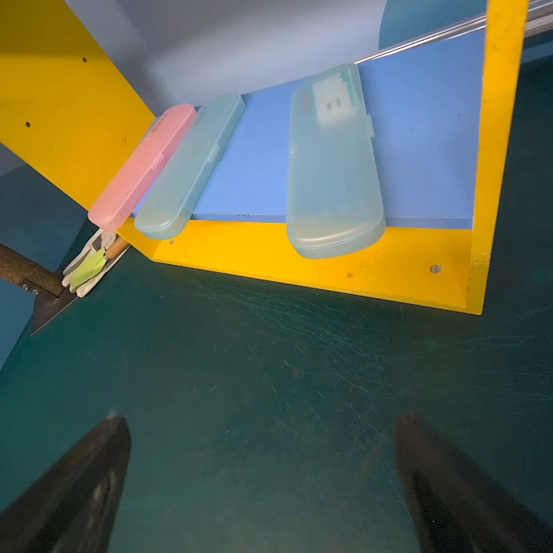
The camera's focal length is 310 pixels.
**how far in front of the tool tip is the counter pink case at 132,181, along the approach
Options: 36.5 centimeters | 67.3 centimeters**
36.5 centimeters

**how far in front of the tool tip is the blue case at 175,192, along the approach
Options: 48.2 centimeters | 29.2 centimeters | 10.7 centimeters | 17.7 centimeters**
29.2 centimeters

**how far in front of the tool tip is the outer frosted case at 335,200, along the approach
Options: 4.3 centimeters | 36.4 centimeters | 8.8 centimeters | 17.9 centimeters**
17.9 centimeters

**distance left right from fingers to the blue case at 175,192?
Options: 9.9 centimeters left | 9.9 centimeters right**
9.9 centimeters left

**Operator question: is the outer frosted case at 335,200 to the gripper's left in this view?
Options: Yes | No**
No

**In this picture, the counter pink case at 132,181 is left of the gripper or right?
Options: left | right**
left

